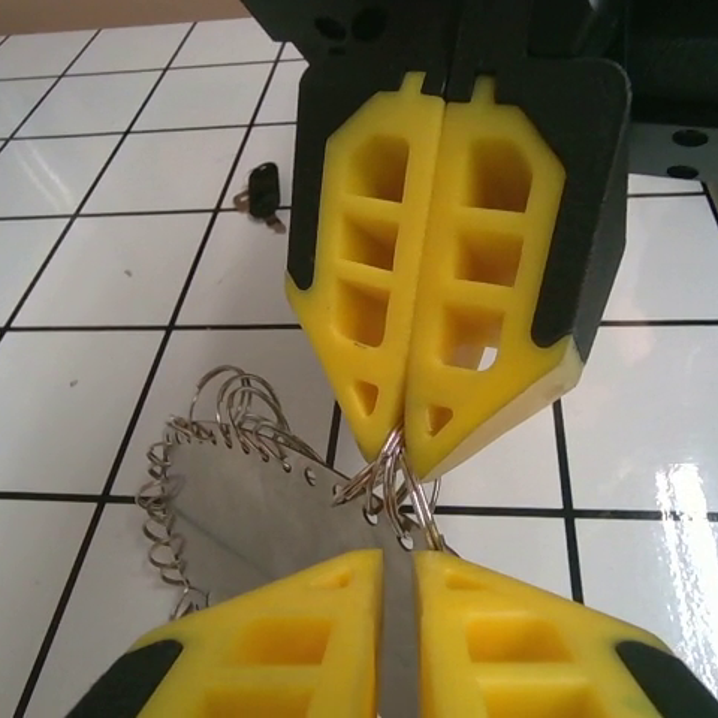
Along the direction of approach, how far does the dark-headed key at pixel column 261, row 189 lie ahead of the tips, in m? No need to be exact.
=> Roughly 0.31 m ahead of the tips.
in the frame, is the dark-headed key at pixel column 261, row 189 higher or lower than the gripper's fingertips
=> In the frame, the dark-headed key at pixel column 261, row 189 appears higher than the gripper's fingertips.
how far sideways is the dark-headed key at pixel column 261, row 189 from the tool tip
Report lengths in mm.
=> Should be 85 mm left.
